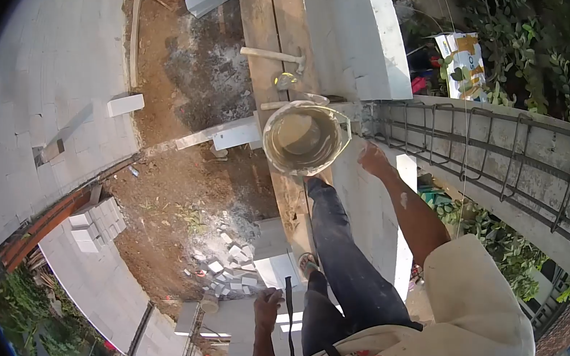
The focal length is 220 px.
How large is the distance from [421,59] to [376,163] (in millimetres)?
2573

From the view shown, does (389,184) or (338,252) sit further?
(338,252)

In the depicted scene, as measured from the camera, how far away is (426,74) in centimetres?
207.5

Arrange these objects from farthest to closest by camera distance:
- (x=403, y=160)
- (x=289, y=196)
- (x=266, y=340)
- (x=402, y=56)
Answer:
(x=289, y=196) > (x=403, y=160) > (x=402, y=56) > (x=266, y=340)

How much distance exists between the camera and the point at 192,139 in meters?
1.88

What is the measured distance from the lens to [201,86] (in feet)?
8.09

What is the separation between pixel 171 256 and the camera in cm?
332.3

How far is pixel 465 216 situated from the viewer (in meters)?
1.62

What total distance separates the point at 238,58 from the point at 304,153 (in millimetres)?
2126

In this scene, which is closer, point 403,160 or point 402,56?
point 402,56

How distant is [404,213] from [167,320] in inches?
242.42

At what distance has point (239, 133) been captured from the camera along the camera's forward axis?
1.15 metres

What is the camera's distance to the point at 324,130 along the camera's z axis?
94.7cm

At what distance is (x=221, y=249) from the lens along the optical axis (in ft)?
10.56

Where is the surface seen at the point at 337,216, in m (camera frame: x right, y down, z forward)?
(0.162, 0.119, 0.671)

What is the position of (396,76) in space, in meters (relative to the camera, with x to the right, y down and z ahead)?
(0.399, -0.381, 0.685)

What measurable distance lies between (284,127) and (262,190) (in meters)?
2.00

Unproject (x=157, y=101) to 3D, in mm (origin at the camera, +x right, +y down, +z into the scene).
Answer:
(-1717, -1001, 2485)

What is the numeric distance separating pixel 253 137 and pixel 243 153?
1631 millimetres

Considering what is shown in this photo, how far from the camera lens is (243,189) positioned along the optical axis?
288.1 cm

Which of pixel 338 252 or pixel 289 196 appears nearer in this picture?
pixel 338 252

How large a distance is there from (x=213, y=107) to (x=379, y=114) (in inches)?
86.89

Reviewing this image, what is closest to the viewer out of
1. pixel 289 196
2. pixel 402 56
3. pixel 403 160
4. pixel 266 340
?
pixel 266 340
